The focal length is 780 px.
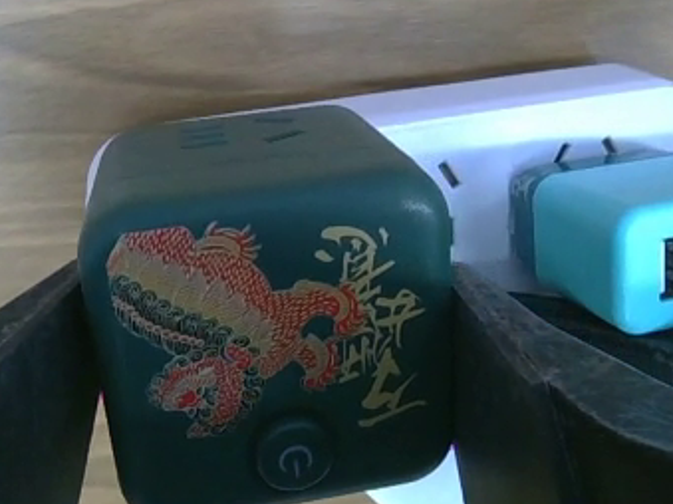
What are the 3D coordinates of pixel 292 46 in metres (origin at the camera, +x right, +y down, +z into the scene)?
(-0.011, -0.053, 0.196)

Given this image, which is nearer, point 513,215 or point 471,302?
point 471,302

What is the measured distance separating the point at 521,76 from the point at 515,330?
11.3cm

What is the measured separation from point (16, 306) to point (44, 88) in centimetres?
8.6

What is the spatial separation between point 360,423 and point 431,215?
0.116ft

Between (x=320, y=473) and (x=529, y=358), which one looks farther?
(x=320, y=473)

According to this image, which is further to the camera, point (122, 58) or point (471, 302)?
point (122, 58)

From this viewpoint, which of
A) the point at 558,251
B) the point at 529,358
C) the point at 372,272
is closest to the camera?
the point at 529,358

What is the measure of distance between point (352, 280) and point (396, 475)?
3.5cm

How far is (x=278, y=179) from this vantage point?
118 millimetres

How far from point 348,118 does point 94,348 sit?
0.208ft

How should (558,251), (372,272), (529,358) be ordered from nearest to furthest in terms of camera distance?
(529,358) → (372,272) → (558,251)

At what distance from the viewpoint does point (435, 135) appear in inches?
7.05

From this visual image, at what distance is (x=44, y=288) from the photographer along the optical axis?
0.411 feet

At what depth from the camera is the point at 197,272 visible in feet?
0.374

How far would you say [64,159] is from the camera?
194 millimetres

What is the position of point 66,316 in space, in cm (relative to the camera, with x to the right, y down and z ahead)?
(-4.2, 1.0, 12.0)

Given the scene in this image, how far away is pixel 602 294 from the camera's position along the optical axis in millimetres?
157

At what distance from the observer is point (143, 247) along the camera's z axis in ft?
0.364

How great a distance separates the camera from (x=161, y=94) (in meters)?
0.193

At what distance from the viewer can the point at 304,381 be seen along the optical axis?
0.402ft

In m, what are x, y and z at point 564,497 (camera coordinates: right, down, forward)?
(0.023, 0.025, 0.083)

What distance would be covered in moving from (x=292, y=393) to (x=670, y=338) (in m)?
0.079
